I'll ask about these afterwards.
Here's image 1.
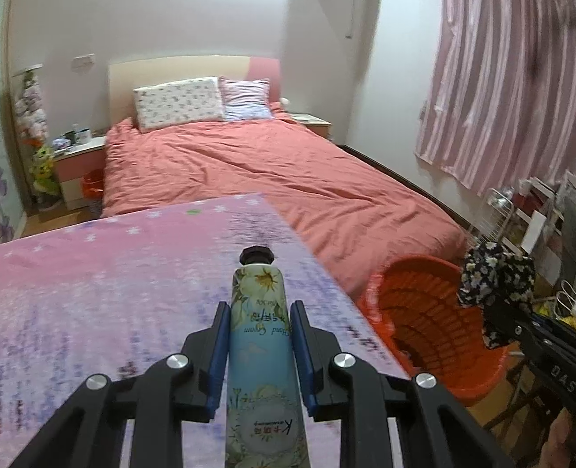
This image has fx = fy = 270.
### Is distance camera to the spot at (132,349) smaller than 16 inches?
yep

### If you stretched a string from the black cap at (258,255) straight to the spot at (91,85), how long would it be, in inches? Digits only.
88.0

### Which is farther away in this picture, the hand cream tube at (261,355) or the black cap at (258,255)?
black cap

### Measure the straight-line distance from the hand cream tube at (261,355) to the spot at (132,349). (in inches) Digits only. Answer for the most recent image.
8.5

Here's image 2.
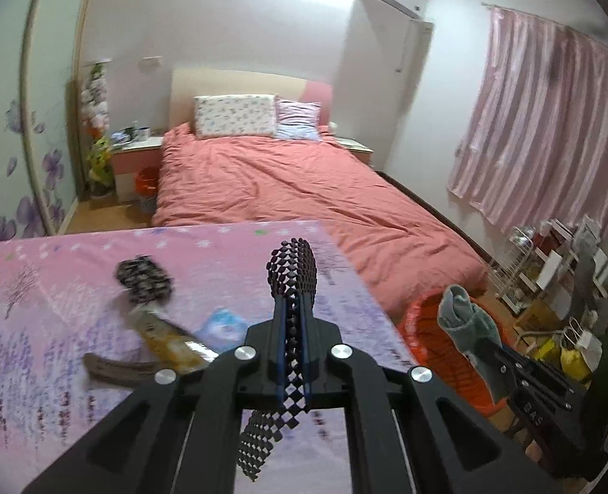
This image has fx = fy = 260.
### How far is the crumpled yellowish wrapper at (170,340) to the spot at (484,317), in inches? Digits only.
12.3

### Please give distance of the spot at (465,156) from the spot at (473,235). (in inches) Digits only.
31.9

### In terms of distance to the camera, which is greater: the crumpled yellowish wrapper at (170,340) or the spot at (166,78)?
spot at (166,78)

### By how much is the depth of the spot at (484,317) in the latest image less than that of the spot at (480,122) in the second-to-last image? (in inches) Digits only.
61.1

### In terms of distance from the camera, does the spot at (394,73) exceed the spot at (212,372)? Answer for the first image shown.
yep

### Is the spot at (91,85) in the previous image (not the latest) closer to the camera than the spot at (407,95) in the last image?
yep

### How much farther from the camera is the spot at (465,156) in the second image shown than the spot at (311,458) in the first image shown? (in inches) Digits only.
75.9

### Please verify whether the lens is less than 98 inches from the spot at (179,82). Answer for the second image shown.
yep

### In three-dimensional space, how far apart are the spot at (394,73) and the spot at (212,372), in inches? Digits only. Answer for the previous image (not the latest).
122.4

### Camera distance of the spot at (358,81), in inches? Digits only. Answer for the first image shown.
108.6

